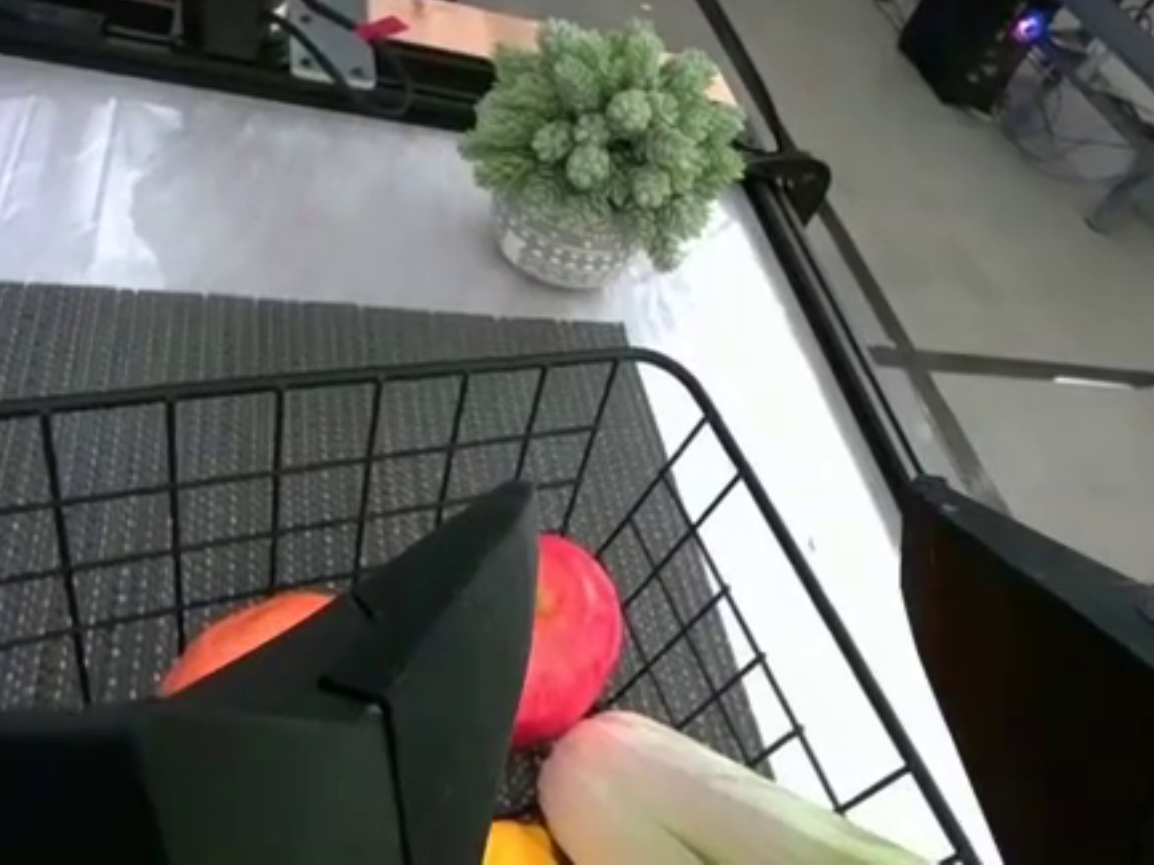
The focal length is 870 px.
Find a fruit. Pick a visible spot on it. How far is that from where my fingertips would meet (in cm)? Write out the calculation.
Where the fingertips would meet: pixel (742, 525), depth ≈ 10.9 cm
Fruit: pixel (575, 616), depth ≈ 29.3 cm
Forward = object depth - fingertip depth = 29.3 - 10.9 = 18.4 cm
Right of the fingertips ≈ -3.9 cm
Down from the fingertips ≈ 6.2 cm
Straight-line distance = √(forward² + right² + down²) = √(18.4² + (-3.9)² + 6.2²) = 19.8 cm
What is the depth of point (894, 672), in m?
0.410
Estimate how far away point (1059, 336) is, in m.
2.453
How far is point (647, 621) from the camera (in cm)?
37.9
